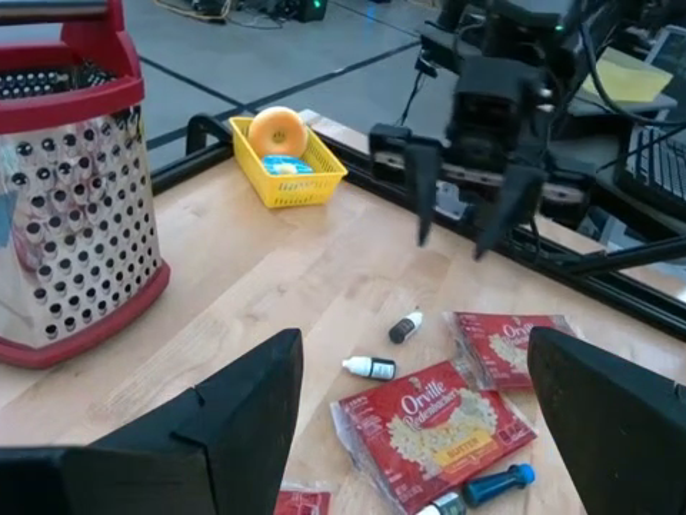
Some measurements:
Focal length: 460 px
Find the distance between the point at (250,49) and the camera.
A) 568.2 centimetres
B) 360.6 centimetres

B

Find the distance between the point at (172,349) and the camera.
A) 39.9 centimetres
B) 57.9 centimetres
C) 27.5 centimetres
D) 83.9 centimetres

A

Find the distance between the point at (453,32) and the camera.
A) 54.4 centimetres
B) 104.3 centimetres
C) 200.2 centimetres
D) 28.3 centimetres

B

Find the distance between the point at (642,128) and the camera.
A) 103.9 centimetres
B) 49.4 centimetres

A

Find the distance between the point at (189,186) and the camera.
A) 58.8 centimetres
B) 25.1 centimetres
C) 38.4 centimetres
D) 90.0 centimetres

A

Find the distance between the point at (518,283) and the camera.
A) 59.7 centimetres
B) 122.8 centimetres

A

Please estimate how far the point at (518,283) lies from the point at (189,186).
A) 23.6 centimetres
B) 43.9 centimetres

B

